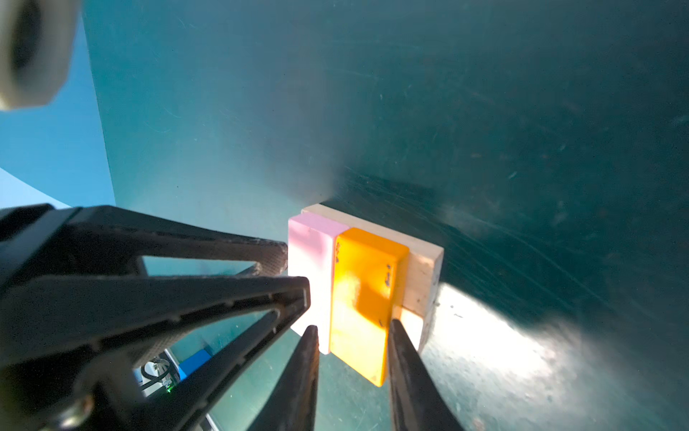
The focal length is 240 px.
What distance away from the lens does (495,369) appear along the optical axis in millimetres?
99

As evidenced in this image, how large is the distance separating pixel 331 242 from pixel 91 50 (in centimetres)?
57.0

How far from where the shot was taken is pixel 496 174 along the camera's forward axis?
0.087m

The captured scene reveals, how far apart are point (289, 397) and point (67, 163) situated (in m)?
0.636

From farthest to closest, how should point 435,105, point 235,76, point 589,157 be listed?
point 235,76
point 435,105
point 589,157

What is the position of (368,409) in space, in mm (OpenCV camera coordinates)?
(13, 121, 148)

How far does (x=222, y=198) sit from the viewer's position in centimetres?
21.3

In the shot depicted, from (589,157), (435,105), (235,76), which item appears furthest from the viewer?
(235,76)

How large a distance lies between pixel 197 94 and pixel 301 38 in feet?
0.428

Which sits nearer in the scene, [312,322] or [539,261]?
[539,261]

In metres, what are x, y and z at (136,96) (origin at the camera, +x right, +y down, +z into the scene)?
(-0.267, -0.119, 0.304)

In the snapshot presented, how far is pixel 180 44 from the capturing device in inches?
8.33

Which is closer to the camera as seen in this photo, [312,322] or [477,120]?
[477,120]

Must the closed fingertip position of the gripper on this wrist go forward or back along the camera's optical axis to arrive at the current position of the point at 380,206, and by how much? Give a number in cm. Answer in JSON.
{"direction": "forward", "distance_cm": 2.4}

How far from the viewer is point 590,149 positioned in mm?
72

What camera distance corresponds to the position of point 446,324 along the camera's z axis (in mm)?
109

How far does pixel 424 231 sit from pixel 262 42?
0.141m

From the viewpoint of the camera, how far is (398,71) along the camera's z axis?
102 mm

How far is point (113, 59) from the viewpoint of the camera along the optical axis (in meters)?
0.333

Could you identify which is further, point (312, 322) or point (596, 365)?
point (312, 322)

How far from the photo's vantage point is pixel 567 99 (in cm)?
7.3

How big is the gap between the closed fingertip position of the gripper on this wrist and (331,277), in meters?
0.021

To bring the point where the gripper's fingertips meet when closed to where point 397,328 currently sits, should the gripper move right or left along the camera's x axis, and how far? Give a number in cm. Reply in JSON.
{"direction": "right", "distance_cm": 1.9}

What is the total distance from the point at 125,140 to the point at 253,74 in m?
0.343

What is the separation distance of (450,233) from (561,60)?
63 millimetres

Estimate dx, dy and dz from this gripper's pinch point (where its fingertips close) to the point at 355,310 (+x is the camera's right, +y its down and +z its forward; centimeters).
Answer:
(0.4, -0.8, 0.4)

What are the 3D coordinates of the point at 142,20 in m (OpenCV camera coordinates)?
(-0.215, -0.173, 0.252)
